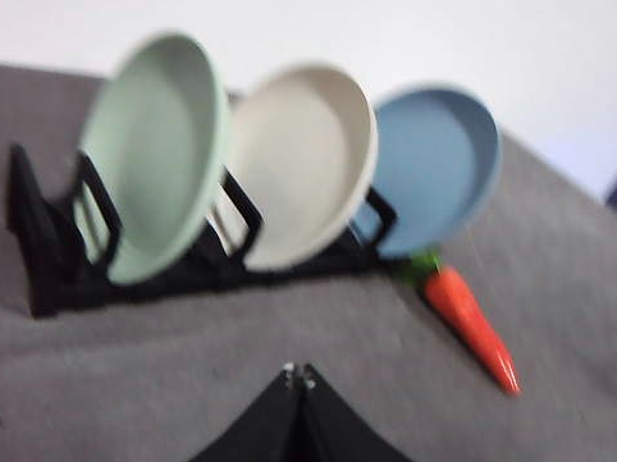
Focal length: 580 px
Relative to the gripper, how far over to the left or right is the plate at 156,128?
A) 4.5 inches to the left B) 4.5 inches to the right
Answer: A
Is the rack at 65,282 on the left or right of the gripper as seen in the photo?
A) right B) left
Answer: B
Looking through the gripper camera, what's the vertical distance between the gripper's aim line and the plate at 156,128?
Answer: 0.5 inches up.
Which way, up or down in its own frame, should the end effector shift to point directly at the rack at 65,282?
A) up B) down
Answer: B
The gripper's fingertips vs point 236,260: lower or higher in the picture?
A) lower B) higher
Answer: A
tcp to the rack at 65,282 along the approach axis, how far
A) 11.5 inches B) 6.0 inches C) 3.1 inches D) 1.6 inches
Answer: A
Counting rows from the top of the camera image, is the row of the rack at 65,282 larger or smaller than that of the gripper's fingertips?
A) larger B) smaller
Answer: B
